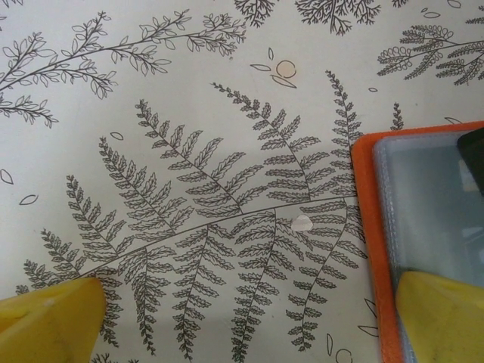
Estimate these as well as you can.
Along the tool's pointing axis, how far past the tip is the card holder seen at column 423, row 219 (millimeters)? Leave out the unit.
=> 12
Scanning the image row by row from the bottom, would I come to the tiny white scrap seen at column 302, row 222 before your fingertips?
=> no
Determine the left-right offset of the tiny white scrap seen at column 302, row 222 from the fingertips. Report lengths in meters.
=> right by 0.019
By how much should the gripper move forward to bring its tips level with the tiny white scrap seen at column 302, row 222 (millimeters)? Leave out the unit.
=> 19
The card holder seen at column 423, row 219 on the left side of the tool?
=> no
